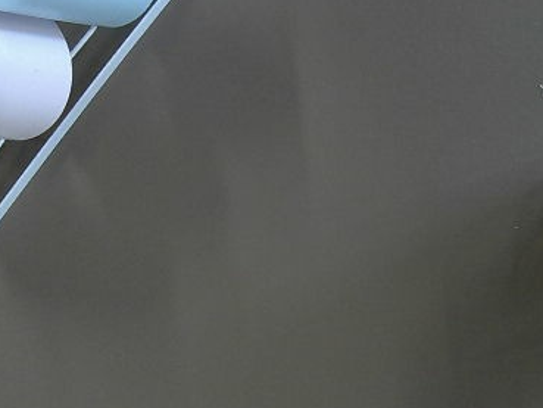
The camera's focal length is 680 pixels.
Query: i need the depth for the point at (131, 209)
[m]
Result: approx. 0.453 meters
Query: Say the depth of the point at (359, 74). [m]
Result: approx. 0.456 meters
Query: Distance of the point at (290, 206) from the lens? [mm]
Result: approx. 450 millimeters
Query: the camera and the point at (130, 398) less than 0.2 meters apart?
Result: no
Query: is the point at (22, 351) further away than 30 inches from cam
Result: no
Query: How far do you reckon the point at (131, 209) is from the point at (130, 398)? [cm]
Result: approx. 12.4 centimeters
